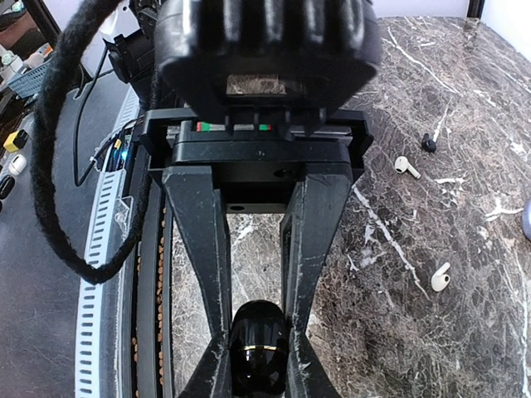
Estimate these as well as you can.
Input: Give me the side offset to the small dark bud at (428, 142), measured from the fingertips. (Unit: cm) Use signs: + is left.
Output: -19.9
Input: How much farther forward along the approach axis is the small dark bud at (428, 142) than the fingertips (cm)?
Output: 22.7
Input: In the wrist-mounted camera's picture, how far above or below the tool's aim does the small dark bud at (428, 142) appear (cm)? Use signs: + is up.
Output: +2.3
